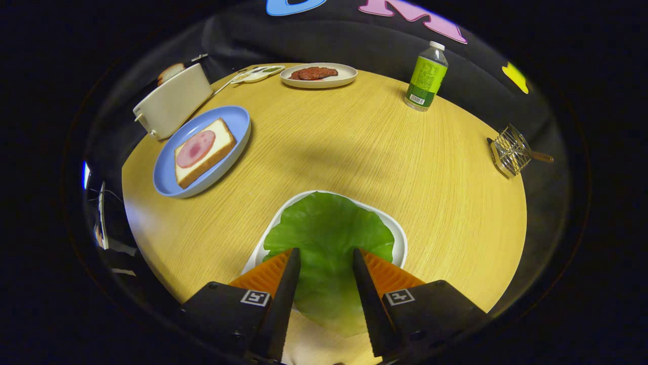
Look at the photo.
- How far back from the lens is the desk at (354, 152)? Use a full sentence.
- The depth of the desk at (354, 152) is 23 centimeters.
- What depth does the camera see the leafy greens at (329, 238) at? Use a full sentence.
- The z-distance from the camera to the leafy greens at (329, 238) is 15 centimeters.
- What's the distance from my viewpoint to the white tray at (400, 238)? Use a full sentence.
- The distance between the lens and the white tray at (400, 238) is 17 centimeters.
